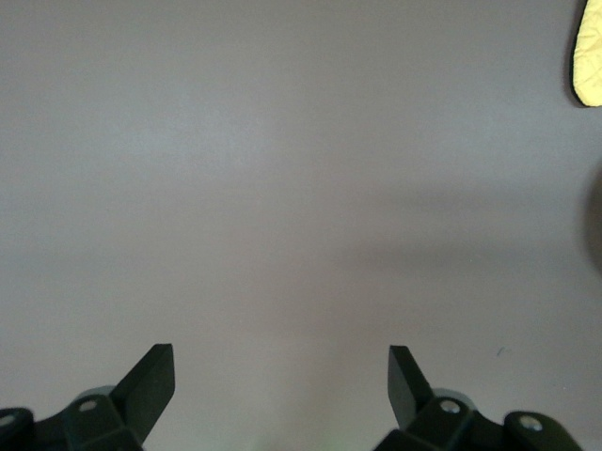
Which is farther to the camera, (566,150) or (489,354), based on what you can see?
(489,354)

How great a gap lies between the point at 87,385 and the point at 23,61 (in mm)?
572

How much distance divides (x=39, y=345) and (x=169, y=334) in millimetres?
248

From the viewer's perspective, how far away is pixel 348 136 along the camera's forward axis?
581 mm

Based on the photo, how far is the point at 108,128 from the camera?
589 millimetres

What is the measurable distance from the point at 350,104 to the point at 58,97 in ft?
1.536

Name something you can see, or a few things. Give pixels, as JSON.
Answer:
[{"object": "yellow quilted oven mitt", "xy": [588, 55]}]

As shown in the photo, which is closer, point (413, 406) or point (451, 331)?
point (413, 406)

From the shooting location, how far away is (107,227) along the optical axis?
621 mm

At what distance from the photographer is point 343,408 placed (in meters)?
0.674

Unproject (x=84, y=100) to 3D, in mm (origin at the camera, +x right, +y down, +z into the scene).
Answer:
(-354, -209, 582)

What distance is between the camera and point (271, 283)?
0.631 meters

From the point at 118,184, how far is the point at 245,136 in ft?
0.757

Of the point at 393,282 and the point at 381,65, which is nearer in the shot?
the point at 381,65

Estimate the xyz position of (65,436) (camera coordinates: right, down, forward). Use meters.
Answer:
(-0.063, 0.055, 0.096)

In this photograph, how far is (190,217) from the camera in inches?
24.13

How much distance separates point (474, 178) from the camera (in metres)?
0.588

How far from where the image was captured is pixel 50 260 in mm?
635
